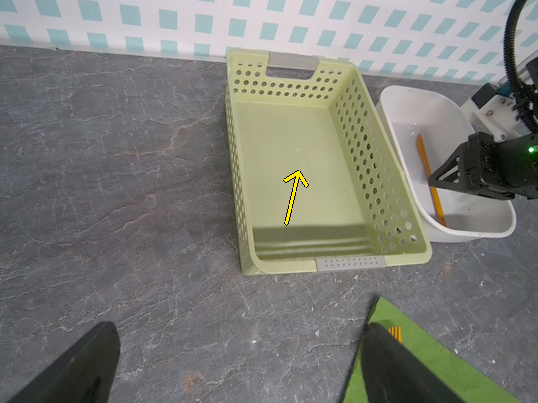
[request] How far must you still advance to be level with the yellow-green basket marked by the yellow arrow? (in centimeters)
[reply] 30.8 cm
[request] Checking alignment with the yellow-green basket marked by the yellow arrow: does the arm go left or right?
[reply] right
